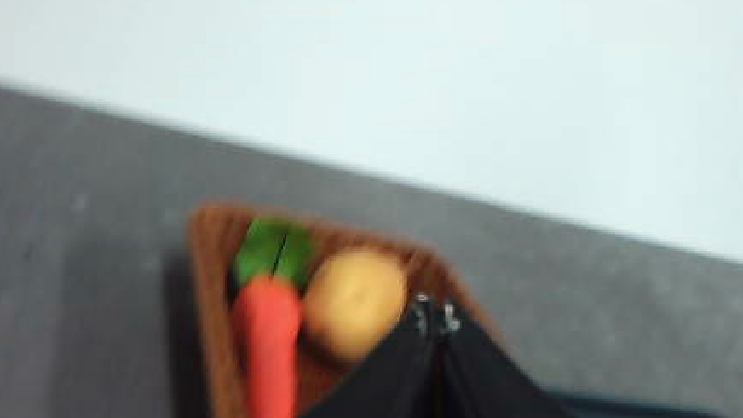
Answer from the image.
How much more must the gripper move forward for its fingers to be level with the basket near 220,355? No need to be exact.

8 inches.

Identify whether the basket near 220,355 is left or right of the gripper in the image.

Left.

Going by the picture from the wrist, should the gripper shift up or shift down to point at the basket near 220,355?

Down.

